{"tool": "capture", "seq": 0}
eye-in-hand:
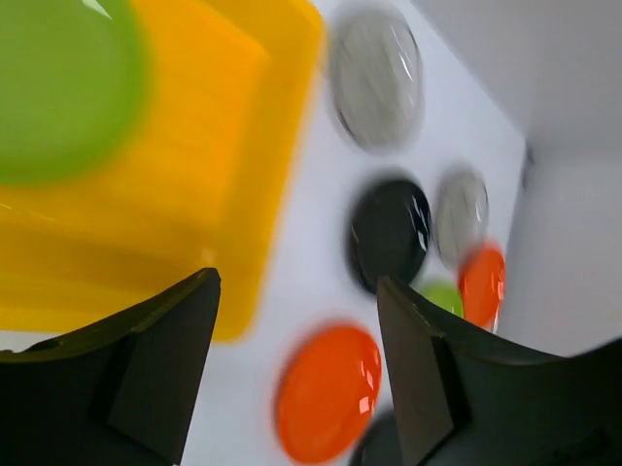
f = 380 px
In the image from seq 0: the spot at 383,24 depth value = 16 inches
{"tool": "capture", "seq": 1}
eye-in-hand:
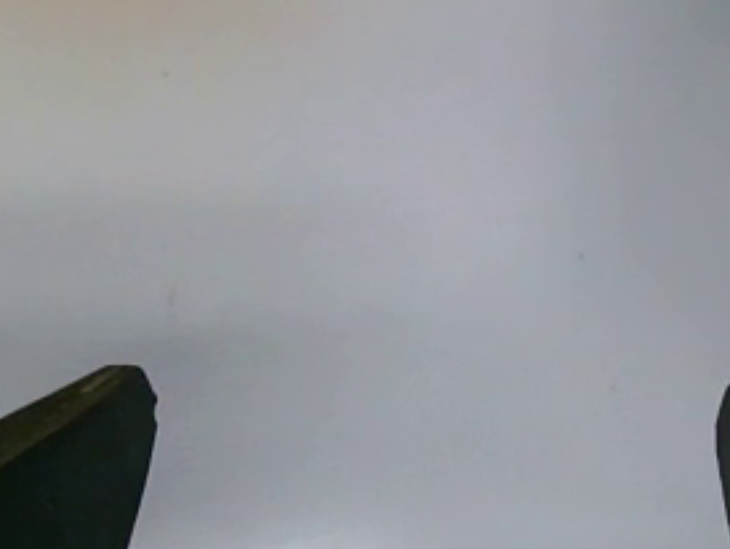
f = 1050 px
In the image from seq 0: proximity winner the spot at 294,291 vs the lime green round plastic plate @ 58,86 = the lime green round plastic plate @ 58,86
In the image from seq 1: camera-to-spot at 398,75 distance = 16 inches
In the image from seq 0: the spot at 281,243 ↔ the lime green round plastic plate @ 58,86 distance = 8 inches
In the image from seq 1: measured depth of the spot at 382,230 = 16 inches
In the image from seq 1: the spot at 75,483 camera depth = 5 inches
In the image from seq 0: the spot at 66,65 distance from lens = 9 inches
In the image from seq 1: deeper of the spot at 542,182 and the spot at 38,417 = the spot at 542,182
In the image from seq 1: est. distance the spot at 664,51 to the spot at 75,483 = 16 inches
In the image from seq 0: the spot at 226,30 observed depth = 11 inches
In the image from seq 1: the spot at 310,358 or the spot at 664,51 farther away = the spot at 664,51
